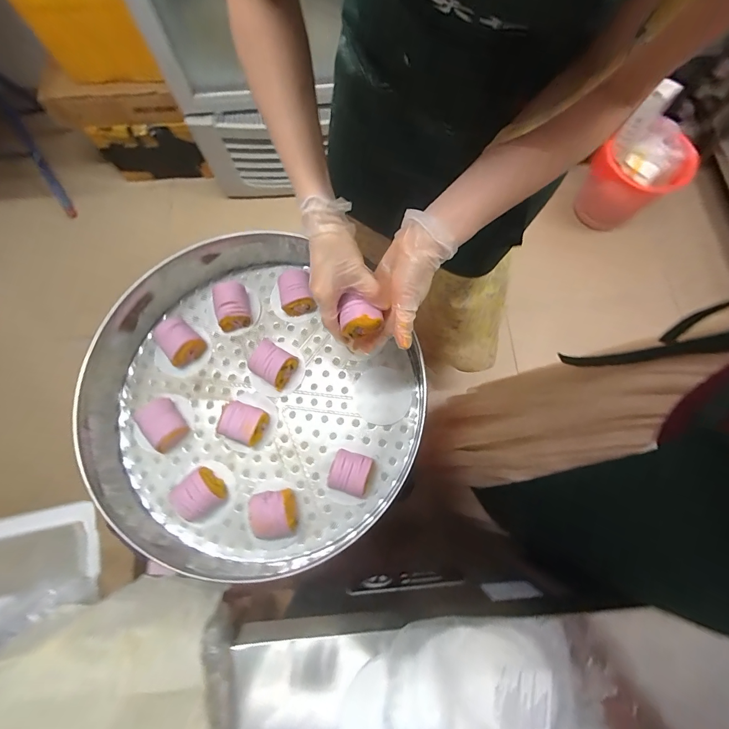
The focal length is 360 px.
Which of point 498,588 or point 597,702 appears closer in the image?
point 597,702

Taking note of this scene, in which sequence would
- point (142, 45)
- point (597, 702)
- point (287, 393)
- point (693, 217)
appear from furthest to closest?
point (693, 217), point (142, 45), point (287, 393), point (597, 702)

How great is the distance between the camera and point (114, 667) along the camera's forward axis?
48.5cm

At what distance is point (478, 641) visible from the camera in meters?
0.323

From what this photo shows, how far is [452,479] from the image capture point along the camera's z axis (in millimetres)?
807

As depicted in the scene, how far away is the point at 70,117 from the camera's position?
3.908 feet

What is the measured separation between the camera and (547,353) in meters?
1.560

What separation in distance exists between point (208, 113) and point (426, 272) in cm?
102.6

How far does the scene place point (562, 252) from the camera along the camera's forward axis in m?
1.580

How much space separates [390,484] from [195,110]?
1.153m

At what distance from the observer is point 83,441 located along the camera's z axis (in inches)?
19.91

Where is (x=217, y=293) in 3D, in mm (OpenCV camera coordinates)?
(-256, -124, 623)

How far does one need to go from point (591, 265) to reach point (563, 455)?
4.730 ft

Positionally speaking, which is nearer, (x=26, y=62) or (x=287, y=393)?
(x=287, y=393)

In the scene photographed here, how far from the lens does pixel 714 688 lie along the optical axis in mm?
386

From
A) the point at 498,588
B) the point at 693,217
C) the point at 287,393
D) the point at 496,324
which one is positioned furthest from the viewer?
the point at 693,217

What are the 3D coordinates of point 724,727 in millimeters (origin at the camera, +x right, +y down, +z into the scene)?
(371, 374, 368)

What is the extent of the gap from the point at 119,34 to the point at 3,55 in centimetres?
40.6

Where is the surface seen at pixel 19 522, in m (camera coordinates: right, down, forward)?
(-0.760, 0.347, 0.786)

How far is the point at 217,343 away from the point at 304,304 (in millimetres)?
170

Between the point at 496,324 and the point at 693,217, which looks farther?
the point at 693,217

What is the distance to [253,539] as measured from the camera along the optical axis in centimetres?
54.1

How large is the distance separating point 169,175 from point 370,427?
1.317 m
